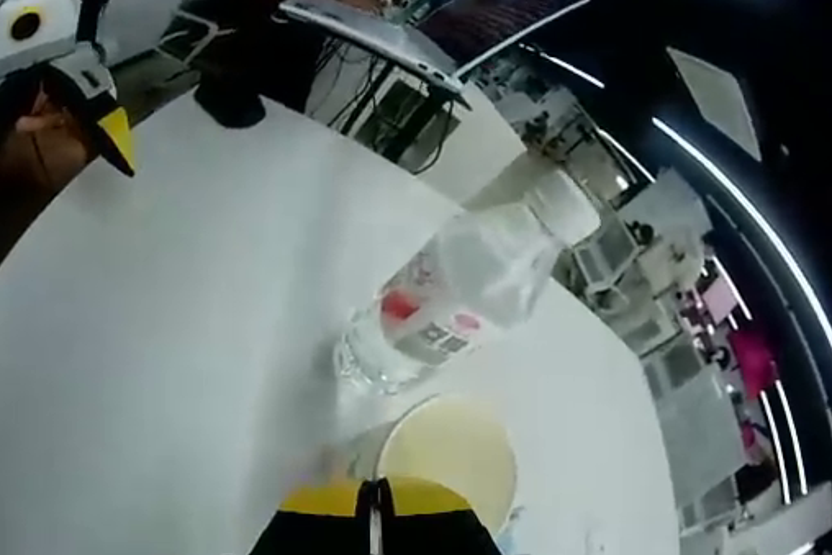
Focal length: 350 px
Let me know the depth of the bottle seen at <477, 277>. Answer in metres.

It's roughly 0.148 metres from the lens.

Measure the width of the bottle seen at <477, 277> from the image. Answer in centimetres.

That'd be about 5.7 centimetres.

